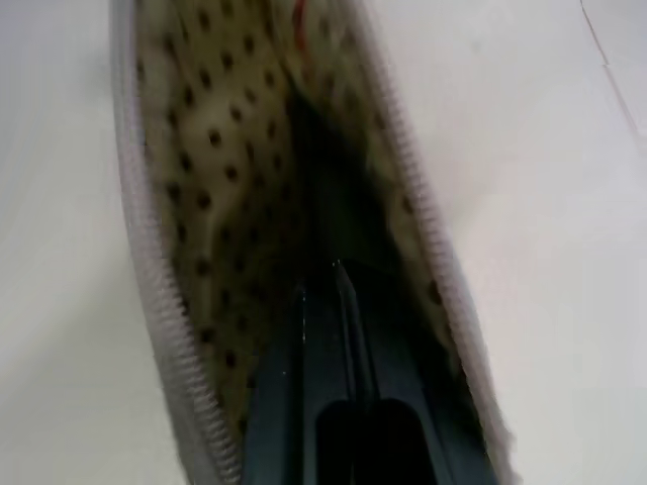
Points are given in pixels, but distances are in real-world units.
Between point (403, 370) and point (337, 378), how far is it?
Around 1.0 centimetres.
I want to know how far point (337, 378) is from the camera.
6.1 centimetres, roughly.
Estimate the distance that separates point (309, 363) and point (277, 364).
Roughly 0.5 centimetres.
Report the depth value at point (403, 370).
Roughly 6.2 centimetres from the viewpoint.
